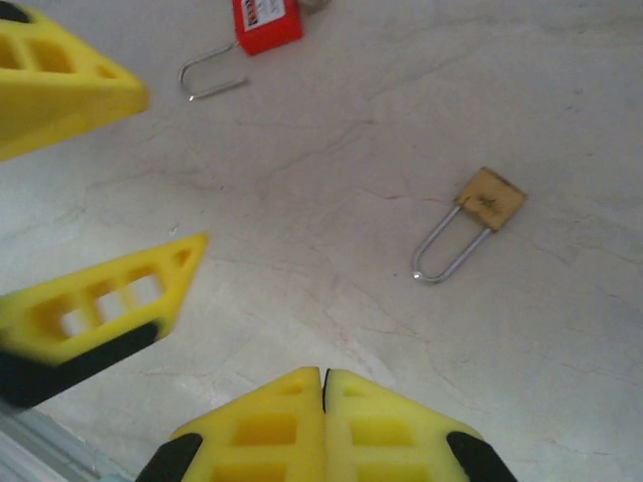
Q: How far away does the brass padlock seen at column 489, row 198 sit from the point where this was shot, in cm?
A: About 22.0 centimeters
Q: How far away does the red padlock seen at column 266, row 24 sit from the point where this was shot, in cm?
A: About 27.3 centimeters
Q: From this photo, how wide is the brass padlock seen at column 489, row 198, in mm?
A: About 25 millimeters
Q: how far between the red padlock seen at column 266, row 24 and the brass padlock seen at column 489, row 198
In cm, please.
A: About 19.0 centimeters
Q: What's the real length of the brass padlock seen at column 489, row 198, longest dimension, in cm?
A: About 7.4 centimeters
